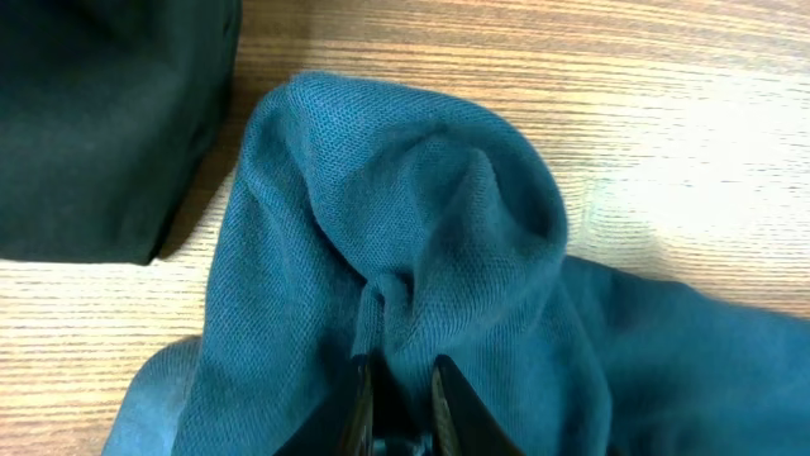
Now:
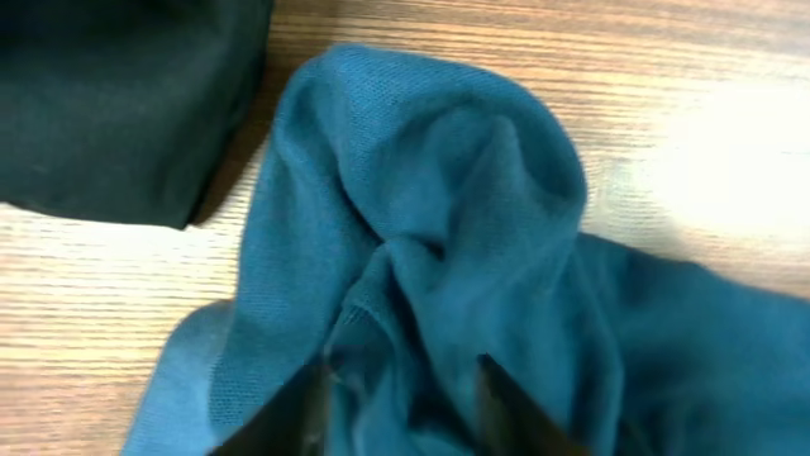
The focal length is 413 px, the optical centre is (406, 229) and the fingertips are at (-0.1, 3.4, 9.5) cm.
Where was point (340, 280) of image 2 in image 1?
[314, 320]
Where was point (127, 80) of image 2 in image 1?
[73, 116]
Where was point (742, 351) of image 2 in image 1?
[727, 371]
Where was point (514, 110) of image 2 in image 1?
[490, 141]
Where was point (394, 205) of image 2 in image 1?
[369, 238]
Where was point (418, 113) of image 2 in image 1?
[389, 144]
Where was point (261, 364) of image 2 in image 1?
[230, 415]
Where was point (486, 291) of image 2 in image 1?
[464, 337]
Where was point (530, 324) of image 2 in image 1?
[512, 362]
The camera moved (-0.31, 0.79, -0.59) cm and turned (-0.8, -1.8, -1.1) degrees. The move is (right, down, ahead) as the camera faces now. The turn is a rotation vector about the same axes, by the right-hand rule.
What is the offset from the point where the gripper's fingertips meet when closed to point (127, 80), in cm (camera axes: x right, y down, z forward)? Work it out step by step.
Match in image 1: (73, 116)
Lens distortion: small
With the camera's turn undone = (73, 116) rotated by (0.8, 1.8, 1.1) degrees = (95, 106)
Parallax in x = 95 - 127 = -32 px
Pixels from centre = 95 - 406 = -311 px
Depth = (focal length · move right - pixels from centre · move ahead) / parallax = (413 · (-0.31) - (-311) · (-0.59)) / (-32) = (-128.03 - 183.49) / (-32) = -311.52 / (-32) = 9.7 cm
Right of the camera ≈ -6.7 cm
Down from the camera ≈ -3.6 cm
Offset = (right, down, depth) - fingertips = (-6.7, -3.6, 9.7) - (-0.1, 3.4, 9.5) = (-6.6, -7.0, 0.2) cm
Would closing now pinch that exact spot? no
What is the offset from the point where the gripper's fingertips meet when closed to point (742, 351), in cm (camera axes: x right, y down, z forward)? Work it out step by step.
Match in image 1: (727, 371)
Lens distortion: small
With the camera's turn undone = (727, 371) rotated by (0.8, 1.8, 1.1) degrees = (744, 374)
Parallax in y = 374 - 351 = 23 px
Pixels from centre = 374 - 229 = 145 px
Depth = (focal length · move down - pixels from centre · move ahead) / parallax = (413 · 0.79 - 145 · (-0.59)) / 23 = (326.27 - (-85.55)) / 23 = 411.82 / 23 = 17.9 cm
Right of the camera ≈ 14.8 cm
Down from the camera ≈ 5.4 cm
Offset = (right, down, depth) - fingertips = (14.8, 5.4, 17.9) - (-0.1, 3.4, 9.5) = (14.9, 2.0, 8.4) cm
Would closing now pinch that exact spot? no
